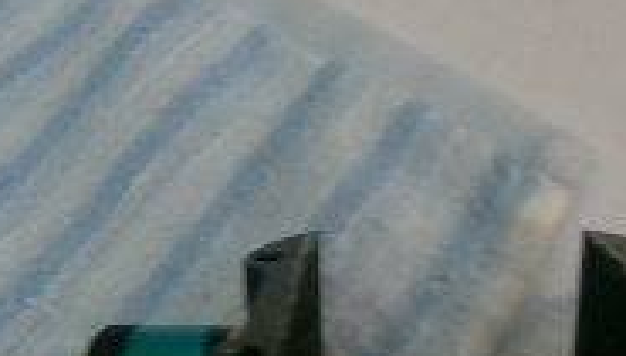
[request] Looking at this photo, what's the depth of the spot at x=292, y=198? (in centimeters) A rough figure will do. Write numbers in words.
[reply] thirteen centimetres
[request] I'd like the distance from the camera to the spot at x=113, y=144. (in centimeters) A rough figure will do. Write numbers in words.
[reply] fourteen centimetres
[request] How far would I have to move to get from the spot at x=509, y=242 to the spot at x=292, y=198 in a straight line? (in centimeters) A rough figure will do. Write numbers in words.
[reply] four centimetres
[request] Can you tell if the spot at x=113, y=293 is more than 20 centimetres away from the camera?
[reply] no
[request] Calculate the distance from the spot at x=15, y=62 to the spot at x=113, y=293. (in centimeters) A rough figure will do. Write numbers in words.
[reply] seven centimetres
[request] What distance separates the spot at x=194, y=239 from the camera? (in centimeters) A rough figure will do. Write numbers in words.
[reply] twelve centimetres
